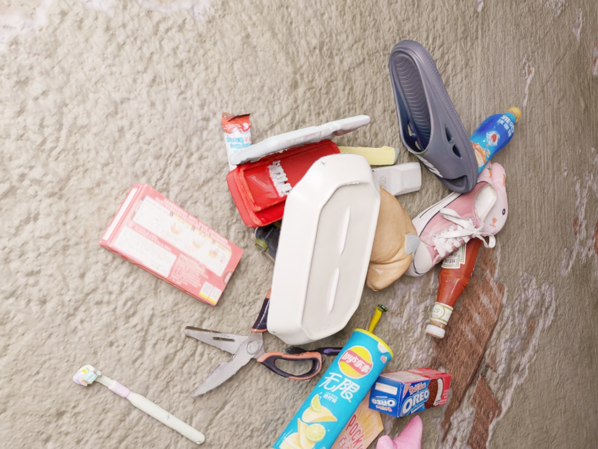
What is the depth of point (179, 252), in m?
0.625
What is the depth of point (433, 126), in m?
0.866
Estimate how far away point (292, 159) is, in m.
0.650
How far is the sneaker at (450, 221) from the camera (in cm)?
98.9
